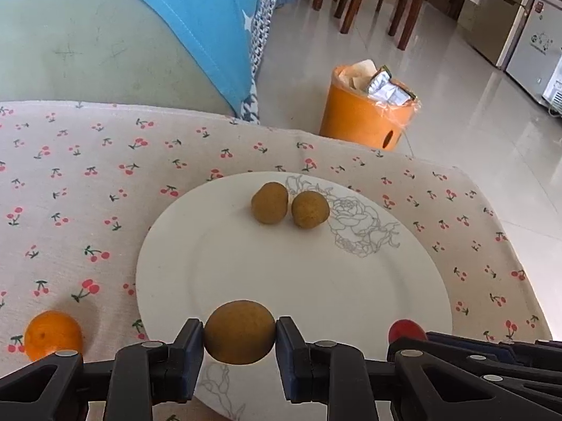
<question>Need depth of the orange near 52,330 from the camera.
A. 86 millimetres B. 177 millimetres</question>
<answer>B</answer>
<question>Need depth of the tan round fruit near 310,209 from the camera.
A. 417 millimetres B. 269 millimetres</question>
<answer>B</answer>
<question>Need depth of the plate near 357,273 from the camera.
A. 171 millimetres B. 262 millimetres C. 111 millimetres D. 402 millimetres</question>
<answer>B</answer>
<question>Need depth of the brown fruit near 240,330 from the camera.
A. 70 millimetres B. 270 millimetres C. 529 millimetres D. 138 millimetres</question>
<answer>D</answer>
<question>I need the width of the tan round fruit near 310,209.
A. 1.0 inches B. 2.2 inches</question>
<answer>A</answer>
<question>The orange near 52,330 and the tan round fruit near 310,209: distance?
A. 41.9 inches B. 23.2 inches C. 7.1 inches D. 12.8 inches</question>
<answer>C</answer>
